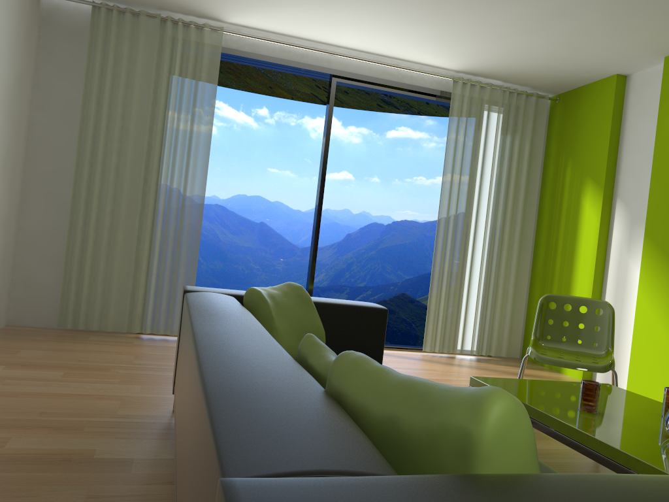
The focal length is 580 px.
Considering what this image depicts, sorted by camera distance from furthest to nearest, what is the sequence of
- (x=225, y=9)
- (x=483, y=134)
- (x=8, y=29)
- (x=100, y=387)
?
(x=483, y=134) > (x=225, y=9) > (x=8, y=29) > (x=100, y=387)

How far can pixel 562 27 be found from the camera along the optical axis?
163 inches

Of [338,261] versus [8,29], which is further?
[338,261]

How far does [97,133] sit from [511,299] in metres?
3.97

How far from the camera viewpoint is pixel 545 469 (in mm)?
1579

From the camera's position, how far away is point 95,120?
4559mm

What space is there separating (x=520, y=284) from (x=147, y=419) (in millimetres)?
3995

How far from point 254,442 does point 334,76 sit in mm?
4812

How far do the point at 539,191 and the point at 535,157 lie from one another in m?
0.37

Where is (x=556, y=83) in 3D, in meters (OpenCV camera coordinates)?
(2.05, -1.55, 5.36)

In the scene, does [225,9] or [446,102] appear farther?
[446,102]

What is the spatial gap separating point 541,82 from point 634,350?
8.35 ft

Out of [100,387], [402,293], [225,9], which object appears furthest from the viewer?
[402,293]

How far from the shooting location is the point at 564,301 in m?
3.71

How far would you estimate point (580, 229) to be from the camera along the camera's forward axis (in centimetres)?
517

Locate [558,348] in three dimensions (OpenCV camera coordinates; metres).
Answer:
(1.41, 0.61, 3.63)

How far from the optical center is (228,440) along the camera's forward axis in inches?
31.0

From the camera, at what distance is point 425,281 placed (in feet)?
37.3

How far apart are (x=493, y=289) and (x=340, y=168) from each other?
6473mm

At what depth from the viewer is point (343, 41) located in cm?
490

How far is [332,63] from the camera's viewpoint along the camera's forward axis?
5.18 meters

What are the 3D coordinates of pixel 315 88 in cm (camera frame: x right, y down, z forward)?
(-37, -320, 1144)
